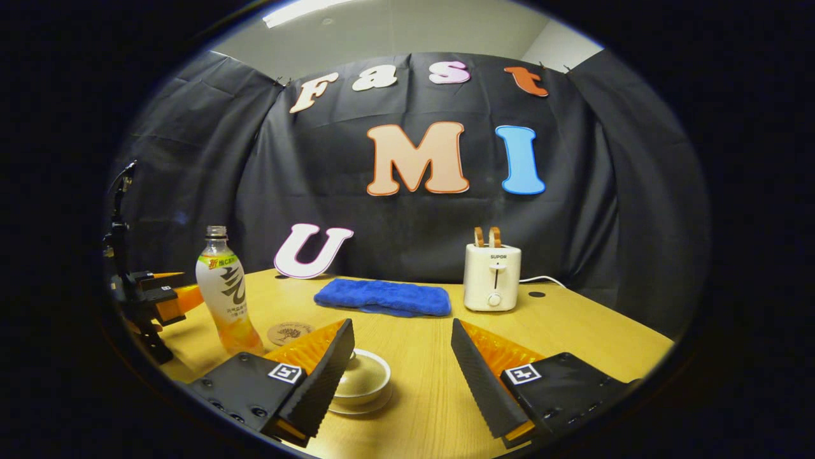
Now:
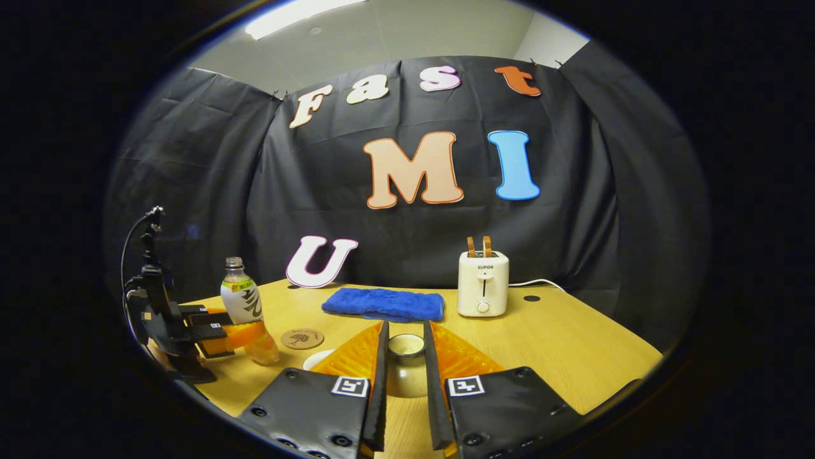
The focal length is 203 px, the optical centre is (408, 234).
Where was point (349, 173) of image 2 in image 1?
[349, 159]
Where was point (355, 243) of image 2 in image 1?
[350, 233]
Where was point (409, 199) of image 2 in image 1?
[412, 187]
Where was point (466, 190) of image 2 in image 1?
[472, 181]
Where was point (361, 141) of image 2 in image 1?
[365, 126]
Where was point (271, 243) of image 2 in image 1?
[260, 229]
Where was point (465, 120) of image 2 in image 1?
[473, 113]
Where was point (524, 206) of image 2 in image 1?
[528, 201]
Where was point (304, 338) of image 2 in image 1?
[294, 333]
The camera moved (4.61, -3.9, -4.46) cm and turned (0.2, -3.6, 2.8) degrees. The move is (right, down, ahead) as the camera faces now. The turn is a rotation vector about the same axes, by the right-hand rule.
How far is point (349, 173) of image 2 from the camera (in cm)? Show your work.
Same point in image 1: (349, 159)
Lens distortion: too large to triangulate
Depth ≈ 83.7 cm
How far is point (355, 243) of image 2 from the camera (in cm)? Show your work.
Same point in image 1: (350, 233)
Lens distortion: small
Without the rotation = (350, 233) rotated by (-0.2, 3.6, -2.8) degrees = (364, 236)
Disparity in x = 364 - 355 = 9 px, too small to triangulate
Depth ≈ 84.7 cm
